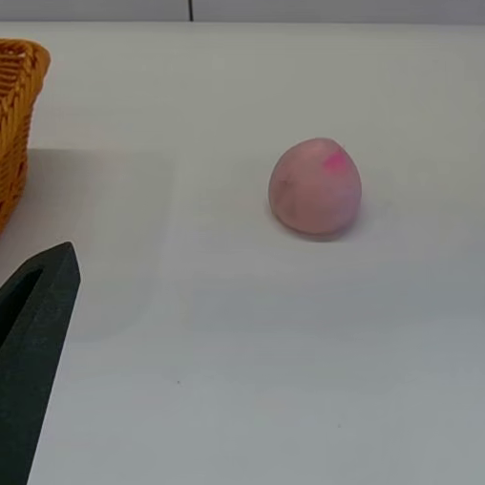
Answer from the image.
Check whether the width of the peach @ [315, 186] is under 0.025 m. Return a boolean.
False

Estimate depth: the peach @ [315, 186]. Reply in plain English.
Looking through the camera, the peach @ [315, 186] is about 0.373 m away.

